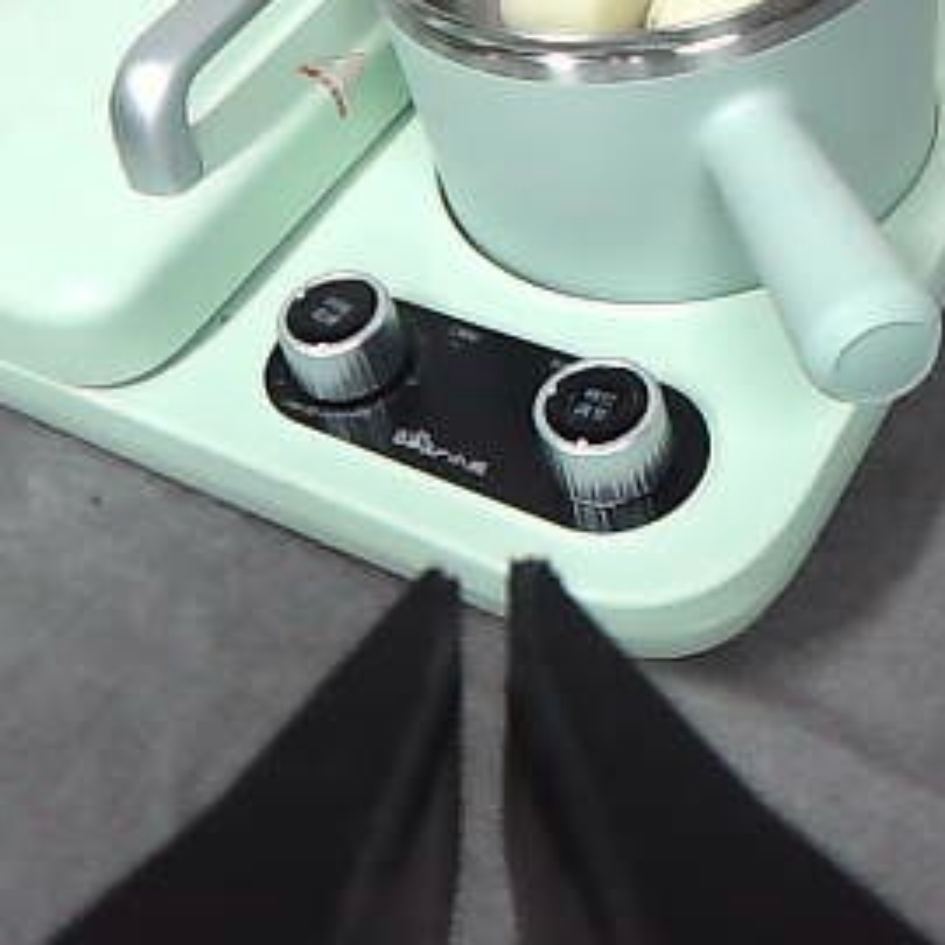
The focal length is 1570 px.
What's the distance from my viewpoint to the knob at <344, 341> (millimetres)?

The depth is 427 millimeters.

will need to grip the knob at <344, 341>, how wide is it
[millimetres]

32 millimeters, roughly.

